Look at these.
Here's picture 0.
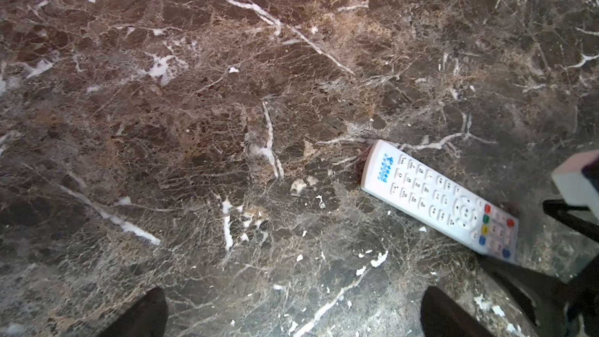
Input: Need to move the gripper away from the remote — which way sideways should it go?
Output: Left.
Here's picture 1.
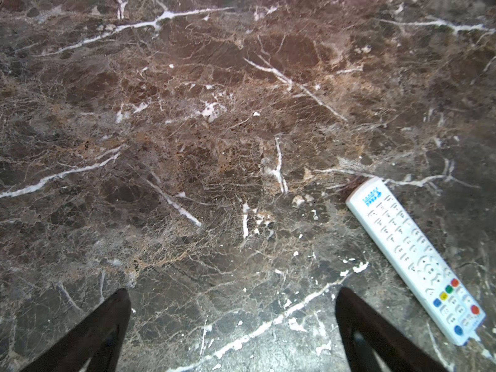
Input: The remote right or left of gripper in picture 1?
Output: Right.
